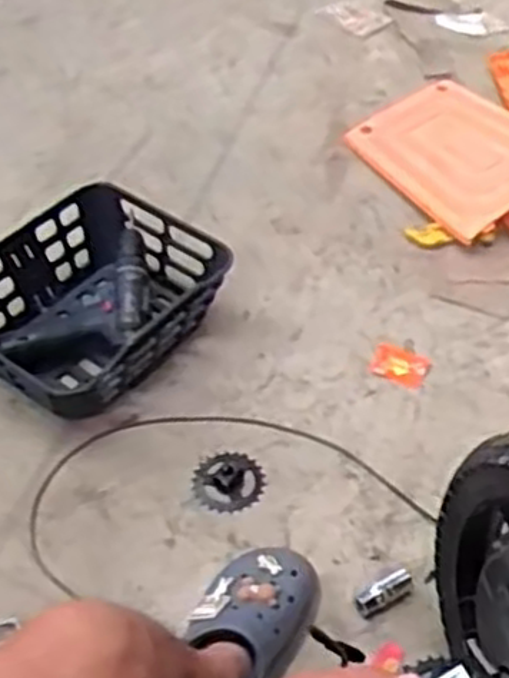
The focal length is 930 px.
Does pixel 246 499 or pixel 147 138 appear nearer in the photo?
pixel 246 499

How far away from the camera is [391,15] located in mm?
1828

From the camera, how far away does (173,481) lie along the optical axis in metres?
1.130

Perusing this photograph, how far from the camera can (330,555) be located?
3.473 ft

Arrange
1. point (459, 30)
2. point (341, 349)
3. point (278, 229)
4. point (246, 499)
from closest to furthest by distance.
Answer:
1. point (246, 499)
2. point (341, 349)
3. point (278, 229)
4. point (459, 30)

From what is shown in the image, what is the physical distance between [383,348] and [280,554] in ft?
1.223

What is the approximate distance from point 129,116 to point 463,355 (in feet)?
2.407

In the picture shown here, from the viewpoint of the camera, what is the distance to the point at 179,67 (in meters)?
1.697

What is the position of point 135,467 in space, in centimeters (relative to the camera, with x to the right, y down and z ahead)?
(-14.7, 15.9, 115.3)

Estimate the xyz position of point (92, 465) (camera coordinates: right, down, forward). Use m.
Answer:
(-0.201, 0.157, 1.156)

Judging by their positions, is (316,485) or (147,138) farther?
(147,138)

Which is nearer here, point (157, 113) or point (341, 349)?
point (341, 349)

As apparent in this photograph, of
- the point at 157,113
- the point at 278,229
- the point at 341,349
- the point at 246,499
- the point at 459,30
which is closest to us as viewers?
the point at 246,499

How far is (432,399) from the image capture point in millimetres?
1215

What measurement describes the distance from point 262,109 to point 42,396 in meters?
0.716

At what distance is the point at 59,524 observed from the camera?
1.093m

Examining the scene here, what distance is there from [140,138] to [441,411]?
714 millimetres

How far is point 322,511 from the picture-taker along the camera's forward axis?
1102 millimetres

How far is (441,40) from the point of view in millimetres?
1794

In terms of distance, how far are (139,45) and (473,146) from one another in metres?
0.647

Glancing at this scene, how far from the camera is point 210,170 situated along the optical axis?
4.993ft

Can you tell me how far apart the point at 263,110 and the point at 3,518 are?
848 mm

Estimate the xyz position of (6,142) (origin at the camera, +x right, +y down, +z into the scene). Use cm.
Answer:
(-40.9, -32.3, 159.4)
